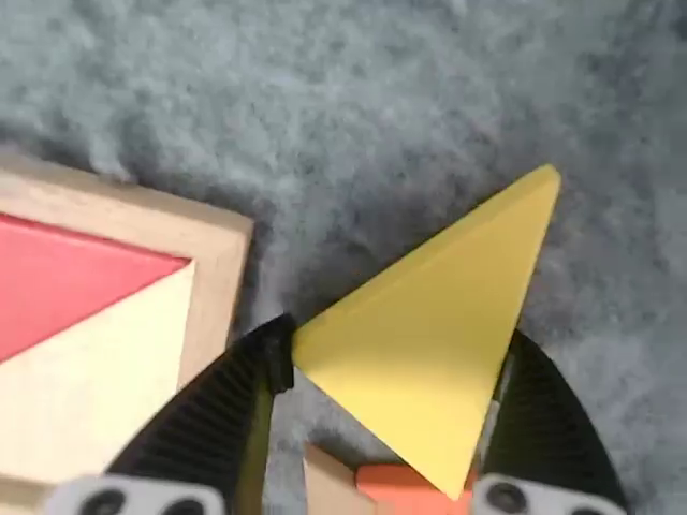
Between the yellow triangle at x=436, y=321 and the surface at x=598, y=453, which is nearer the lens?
surface at x=598, y=453
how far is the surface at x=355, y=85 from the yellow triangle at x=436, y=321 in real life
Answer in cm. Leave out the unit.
5.1
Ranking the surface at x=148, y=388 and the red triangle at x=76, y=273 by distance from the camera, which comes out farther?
surface at x=148, y=388
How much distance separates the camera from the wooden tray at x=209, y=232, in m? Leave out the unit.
0.097
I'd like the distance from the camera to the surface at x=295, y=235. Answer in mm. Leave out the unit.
107
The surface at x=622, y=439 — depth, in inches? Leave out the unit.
5.4
